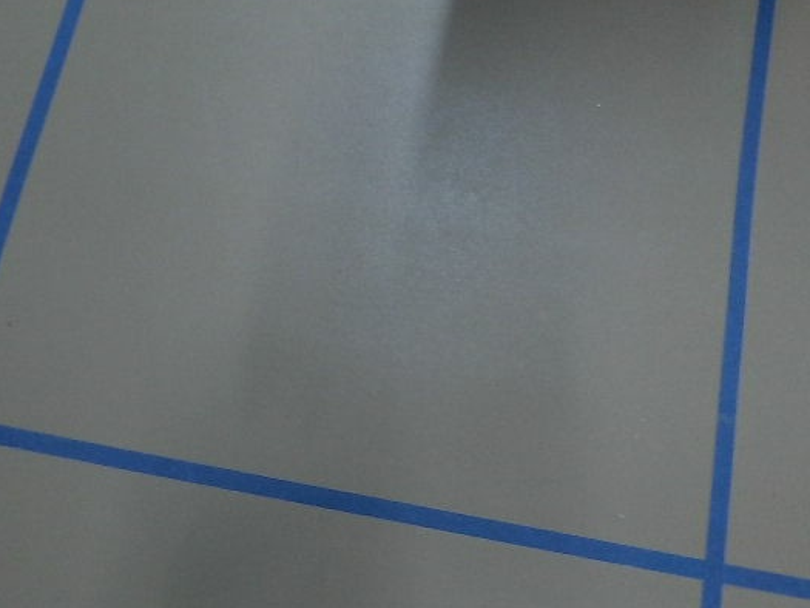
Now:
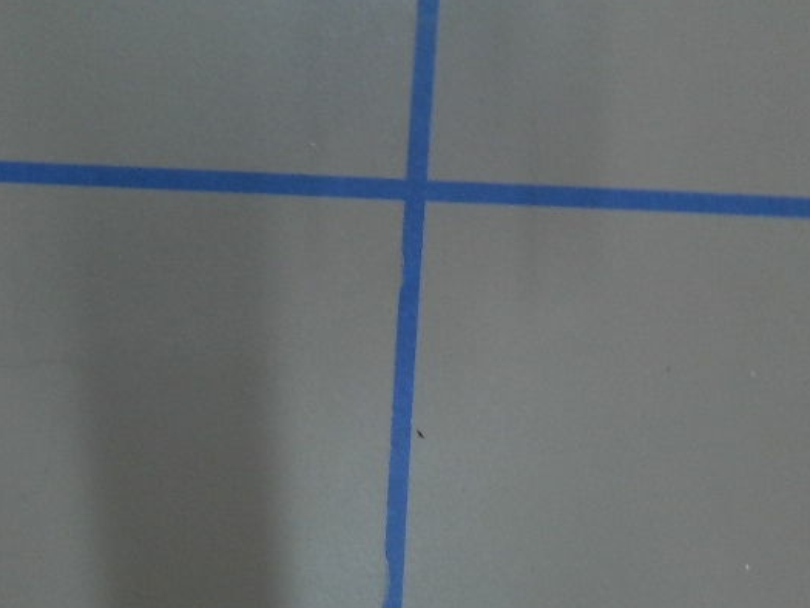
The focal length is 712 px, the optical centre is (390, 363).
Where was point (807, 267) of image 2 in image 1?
out of view
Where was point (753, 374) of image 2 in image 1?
out of view
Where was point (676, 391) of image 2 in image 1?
out of view
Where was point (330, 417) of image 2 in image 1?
out of view
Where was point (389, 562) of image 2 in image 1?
out of view
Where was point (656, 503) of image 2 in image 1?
out of view
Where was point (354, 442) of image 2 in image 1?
out of view
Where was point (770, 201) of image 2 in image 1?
out of view
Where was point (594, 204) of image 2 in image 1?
out of view
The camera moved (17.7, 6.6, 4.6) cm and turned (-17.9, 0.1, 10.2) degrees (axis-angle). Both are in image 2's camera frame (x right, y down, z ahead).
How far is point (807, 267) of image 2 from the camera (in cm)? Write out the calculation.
Same point in image 1: out of view, so can't triangulate
Depth ≈ 34.0 cm
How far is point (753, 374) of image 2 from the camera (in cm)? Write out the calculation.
Same point in image 1: out of view, so can't triangulate
Depth ≈ 34.5 cm
